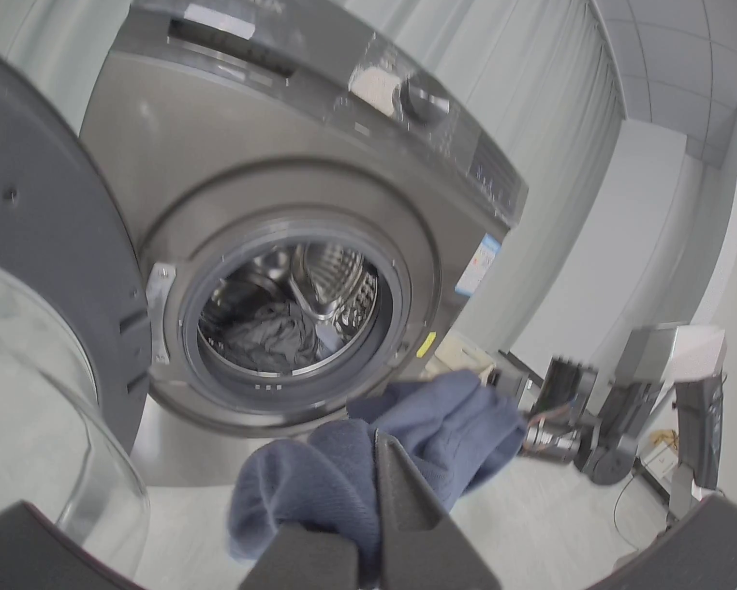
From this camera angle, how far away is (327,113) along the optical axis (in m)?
0.202

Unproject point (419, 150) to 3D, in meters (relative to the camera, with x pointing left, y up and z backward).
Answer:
(-0.058, 0.164, -0.260)

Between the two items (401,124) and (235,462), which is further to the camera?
(235,462)

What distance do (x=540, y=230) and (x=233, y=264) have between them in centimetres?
190.8

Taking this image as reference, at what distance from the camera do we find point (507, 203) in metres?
0.369

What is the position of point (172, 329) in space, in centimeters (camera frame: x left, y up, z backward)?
(22.3, -3.8, -23.9)

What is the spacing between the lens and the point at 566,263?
2020 mm

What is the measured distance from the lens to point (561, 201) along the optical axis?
1498 mm

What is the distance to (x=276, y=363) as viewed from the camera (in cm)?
44.0

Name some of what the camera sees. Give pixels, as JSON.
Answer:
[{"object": "white tiled ceiling", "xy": [720, 21]}, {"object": "white wall block", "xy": [643, 222]}]

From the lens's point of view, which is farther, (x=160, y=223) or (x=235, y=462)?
(x=235, y=462)

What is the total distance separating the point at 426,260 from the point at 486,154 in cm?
17.8

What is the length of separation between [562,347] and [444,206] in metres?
2.494

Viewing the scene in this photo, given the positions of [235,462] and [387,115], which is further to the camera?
[235,462]

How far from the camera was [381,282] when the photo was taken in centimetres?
37.6

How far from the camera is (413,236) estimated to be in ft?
1.097

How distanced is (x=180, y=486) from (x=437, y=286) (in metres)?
0.655

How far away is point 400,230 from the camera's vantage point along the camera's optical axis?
1.056 feet
